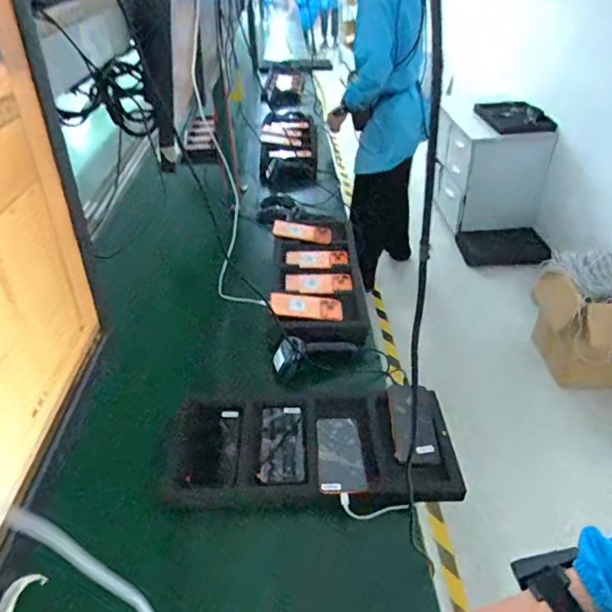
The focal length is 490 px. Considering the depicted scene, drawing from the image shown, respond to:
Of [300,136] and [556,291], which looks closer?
[556,291]

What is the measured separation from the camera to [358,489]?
77.9 cm

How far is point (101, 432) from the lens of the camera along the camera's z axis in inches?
31.91

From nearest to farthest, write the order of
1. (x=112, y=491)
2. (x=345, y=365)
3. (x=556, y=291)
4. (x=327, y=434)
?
(x=112, y=491)
(x=327, y=434)
(x=345, y=365)
(x=556, y=291)

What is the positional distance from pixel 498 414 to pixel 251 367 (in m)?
1.543

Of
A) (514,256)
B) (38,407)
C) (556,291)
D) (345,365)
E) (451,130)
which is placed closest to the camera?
(38,407)

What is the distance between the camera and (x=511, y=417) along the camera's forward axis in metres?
2.124

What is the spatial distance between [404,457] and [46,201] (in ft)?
2.273

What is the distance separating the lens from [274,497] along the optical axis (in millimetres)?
814

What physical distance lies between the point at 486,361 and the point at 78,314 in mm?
2208

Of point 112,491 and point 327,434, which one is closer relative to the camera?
point 112,491

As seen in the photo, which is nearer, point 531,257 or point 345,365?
point 345,365

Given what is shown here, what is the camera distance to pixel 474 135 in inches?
91.61

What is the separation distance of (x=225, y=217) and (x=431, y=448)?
2.119 ft

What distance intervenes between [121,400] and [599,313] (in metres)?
1.461

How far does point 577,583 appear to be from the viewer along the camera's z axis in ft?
1.405

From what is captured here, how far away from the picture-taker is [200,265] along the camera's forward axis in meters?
1.031

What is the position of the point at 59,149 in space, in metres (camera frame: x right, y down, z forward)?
(-0.178, -0.113, 0.351)

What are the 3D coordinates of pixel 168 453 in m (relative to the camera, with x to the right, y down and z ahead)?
(-0.238, 0.256, 0.842)

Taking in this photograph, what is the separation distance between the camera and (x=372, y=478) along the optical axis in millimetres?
795

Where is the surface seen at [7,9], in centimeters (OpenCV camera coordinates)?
(-17.6, -17.6, 28.8)

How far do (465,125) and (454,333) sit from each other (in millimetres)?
1022

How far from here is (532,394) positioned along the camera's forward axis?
2131mm
